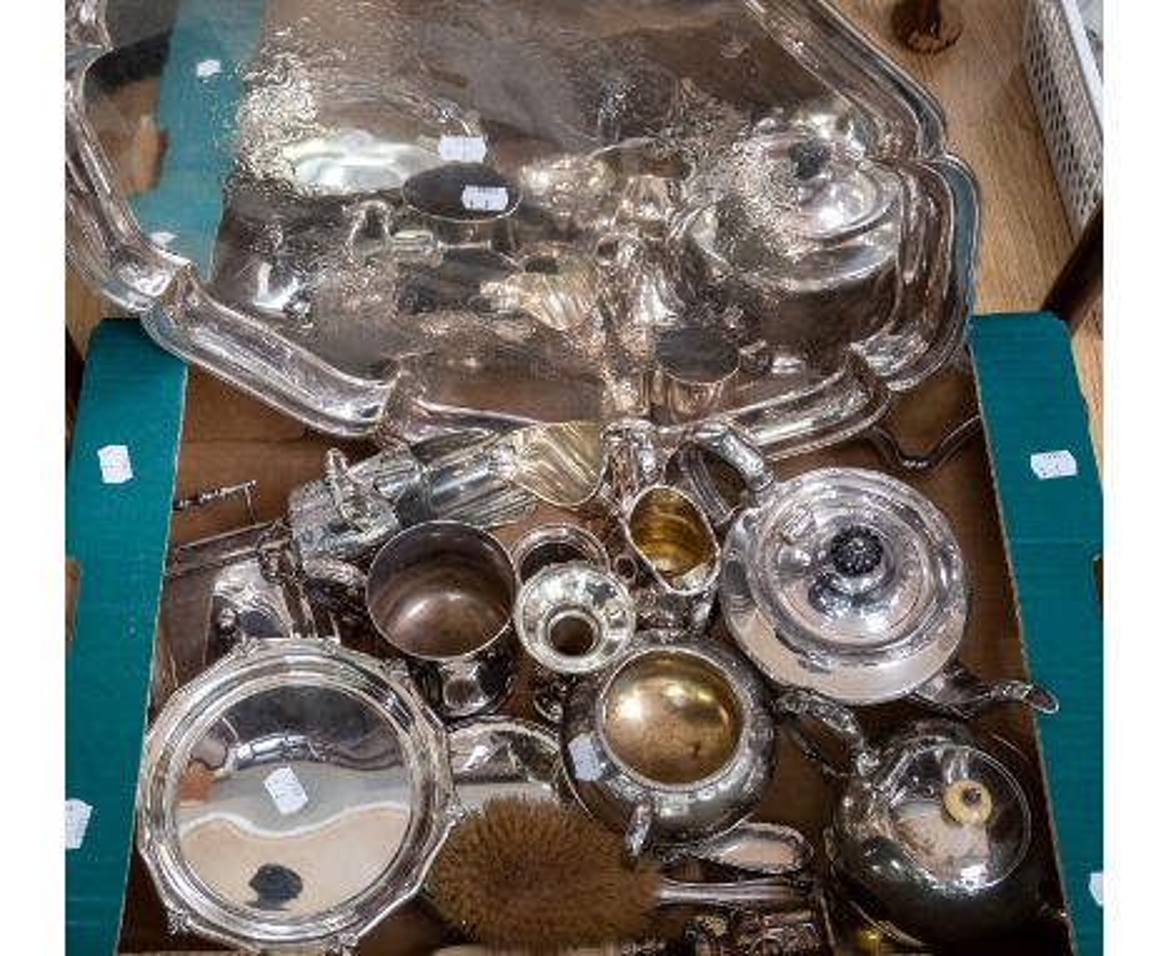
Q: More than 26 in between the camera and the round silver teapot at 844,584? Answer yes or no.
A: Yes.
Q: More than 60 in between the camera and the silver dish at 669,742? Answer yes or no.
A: No.
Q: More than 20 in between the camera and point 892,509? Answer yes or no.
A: Yes.
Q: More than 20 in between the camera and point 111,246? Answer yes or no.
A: Yes.
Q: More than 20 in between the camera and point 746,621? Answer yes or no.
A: Yes.
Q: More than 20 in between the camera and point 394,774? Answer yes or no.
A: Yes.
